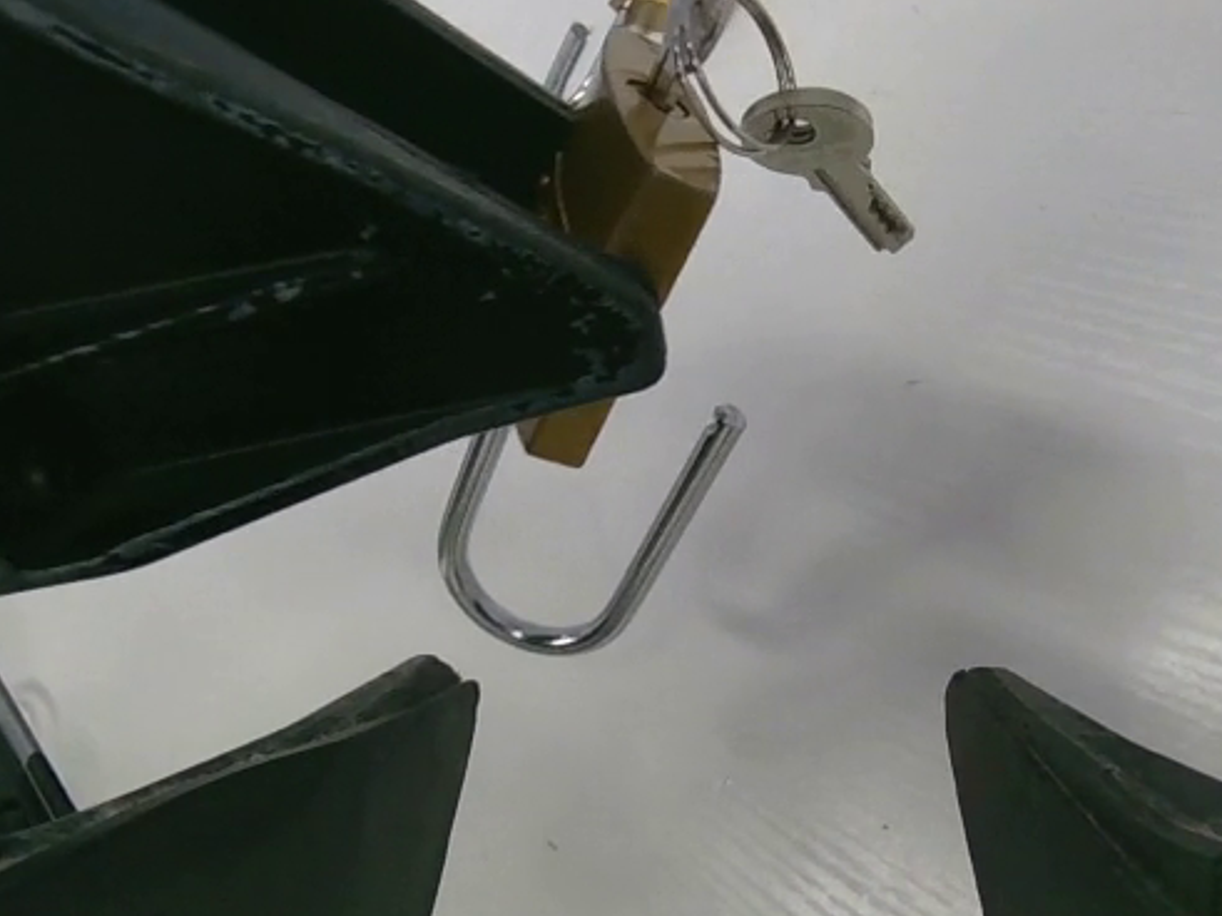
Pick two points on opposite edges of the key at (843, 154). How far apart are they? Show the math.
Actual size ≈ 1.1 cm
Edges: (819, 188), (870, 118)
Size in pixels = sqrt((870 - 819)^2 + (188 - 118)^2) = 87 px
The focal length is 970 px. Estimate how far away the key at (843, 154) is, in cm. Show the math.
Depth = focal length * actual size / size in pixels = 970 * 1.1 / 87 = 12.3 cm
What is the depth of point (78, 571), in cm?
10.5
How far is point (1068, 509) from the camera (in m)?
0.220
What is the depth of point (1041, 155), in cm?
24.7
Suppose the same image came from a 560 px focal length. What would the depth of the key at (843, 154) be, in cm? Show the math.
Depth = focal length * actual size / size in pixels = 560 * 1.1 / 87 = 7.1 cm
